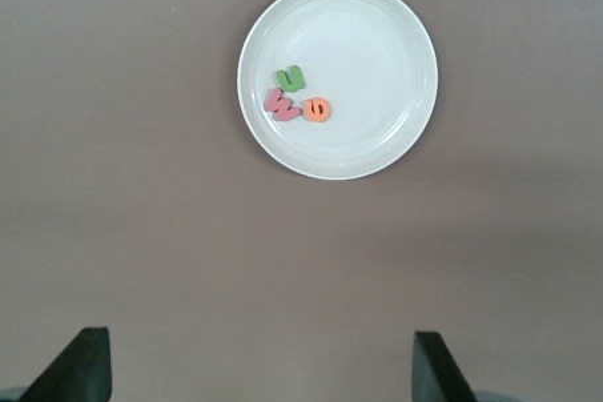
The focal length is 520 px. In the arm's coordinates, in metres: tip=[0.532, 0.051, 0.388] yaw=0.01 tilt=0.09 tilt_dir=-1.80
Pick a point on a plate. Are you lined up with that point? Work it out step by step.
Plate: at (360, 47)
Where the gripper would land: (294, 136)
Error right in the picture ≈ 0.069 m
Error up in the picture ≈ 0.090 m
Picture right, in the arm's axes = (cos(yaw), sin(yaw)) = (cos(0.01), sin(0.01)) = (1.000, 0.010)
Picture up, in the arm's axes = (-sin(yaw), cos(yaw)) = (-0.010, 1.000)
Move = error right · picture right + error up · picture up = 0.069 · (1.000, 0.010) + 0.090 · (-0.010, 1.000) = (0.068, 0.091) m
Goal = tip + move = (0.532, 0.051) + (0.068, 0.091) = (0.600, 0.142) m
Length of the move = √(0.068² + 0.091²) = 0.114 m
Lined up (within 0.02 m)? 0.114 ≥ 0.02, so no
